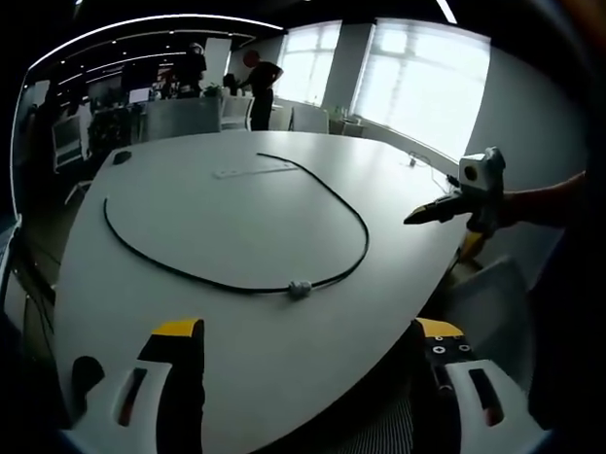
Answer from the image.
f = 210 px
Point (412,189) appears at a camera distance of 857 millimeters.
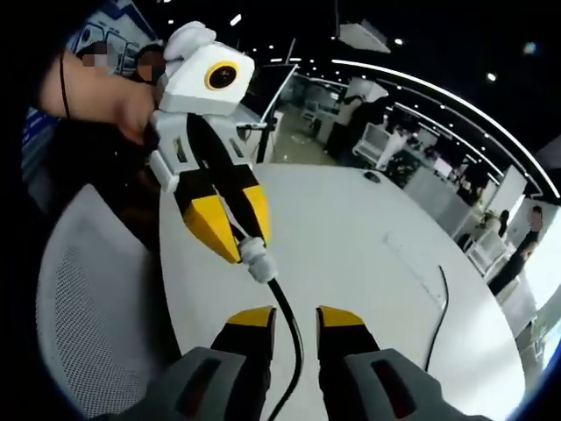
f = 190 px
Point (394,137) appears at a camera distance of 2165 millimeters.
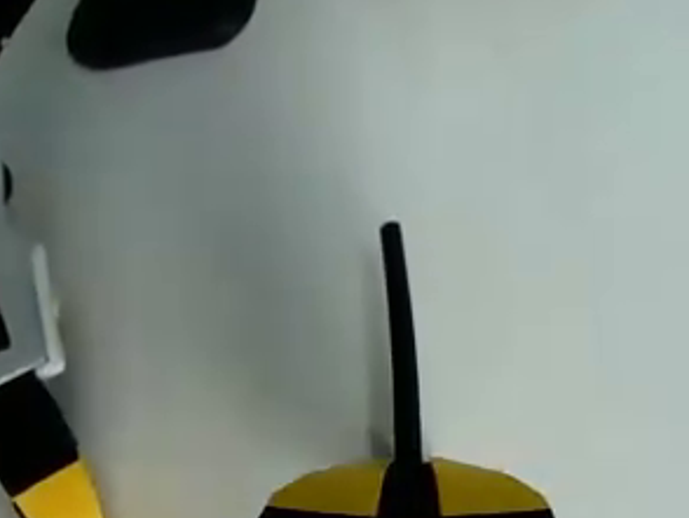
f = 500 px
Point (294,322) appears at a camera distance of 148 millimeters.
